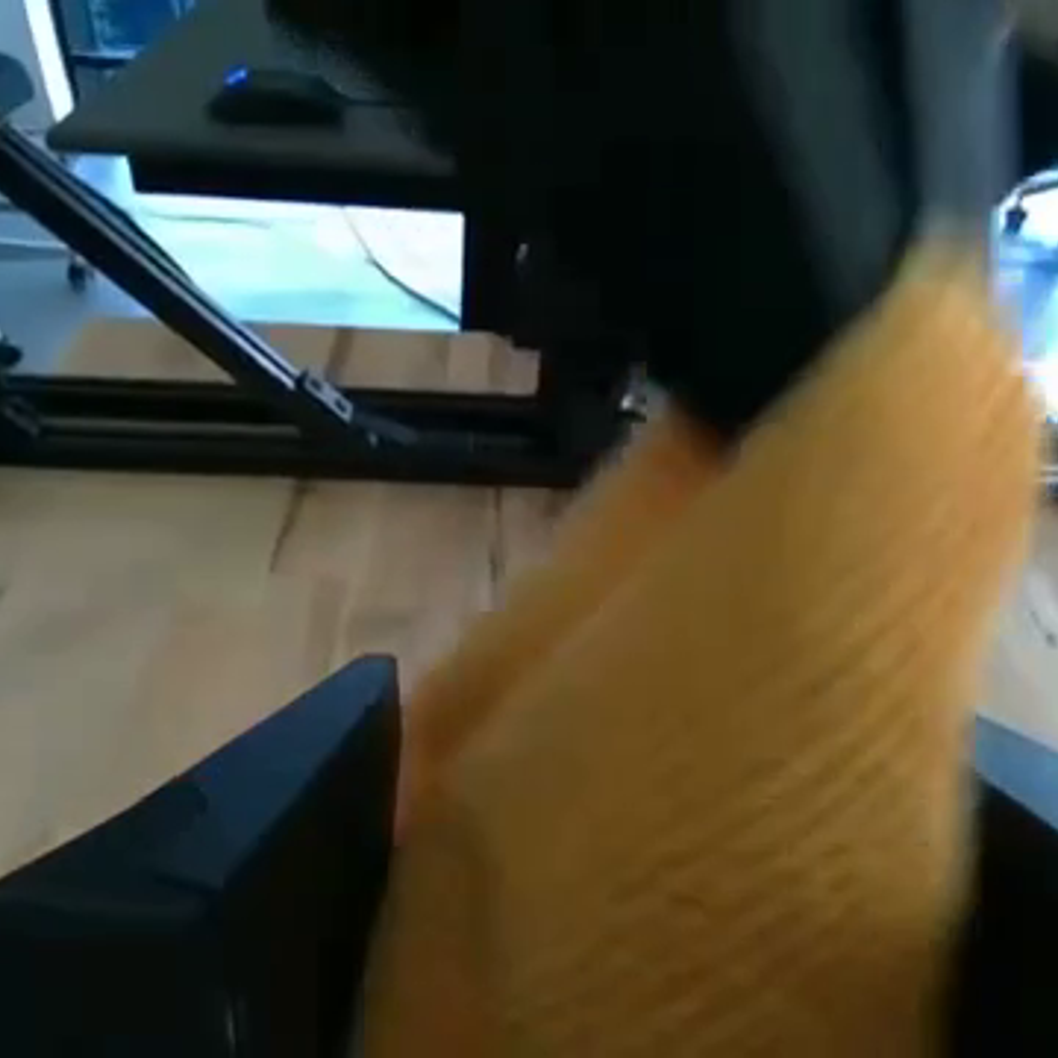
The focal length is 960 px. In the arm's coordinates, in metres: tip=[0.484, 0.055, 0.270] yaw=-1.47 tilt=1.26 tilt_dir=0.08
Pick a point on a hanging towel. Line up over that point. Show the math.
Hanging towel: pixel (745, 706)
Spot straight below the gripper: (617, 692)
Offset right in the picture ≈ 0.003 m
Offset up in the picture ≈ -0.028 m
Picture right, in the arm's axes = (cos(yaw), sin(yaw)) = (cos(-1.47), sin(-1.47)) = (0.101, -0.995)
Picture up, in the arm's axes = (-sin(yaw), cos(yaw)) = (0.995, 0.101)
Move = offset right × picture right + offset up × picture up = 0.003 × (0.101, -0.995) + (-0.028) × (0.995, 0.101) = (-0.028, -0.006) m
Goal = tip + move = (0.484, 0.055) + (-0.028, -0.006) = (0.456, 0.049) m
Distance to move = √((-0.028)² + (-0.006)²) = 0.029 m
Lined up to begin with (within 0.02 m)? 0.029 ≥ 0.02, so no
